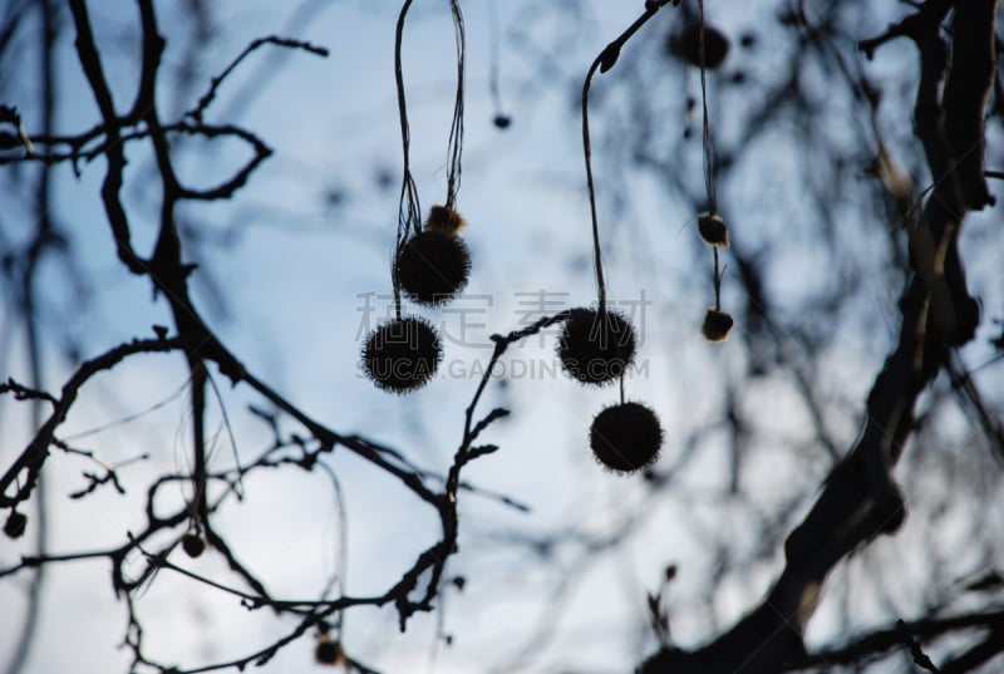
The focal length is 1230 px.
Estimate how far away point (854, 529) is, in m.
0.337
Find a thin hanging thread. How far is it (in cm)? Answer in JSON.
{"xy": [592, 188], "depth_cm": 37.9}
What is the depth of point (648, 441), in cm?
42.3
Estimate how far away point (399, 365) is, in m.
0.438
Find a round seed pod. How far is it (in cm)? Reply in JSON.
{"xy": [402, 354], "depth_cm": 43.7}
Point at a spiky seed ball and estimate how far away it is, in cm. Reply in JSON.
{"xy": [433, 267], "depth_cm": 43.1}
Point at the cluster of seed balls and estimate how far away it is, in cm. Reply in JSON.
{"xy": [422, 286], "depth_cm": 43.3}
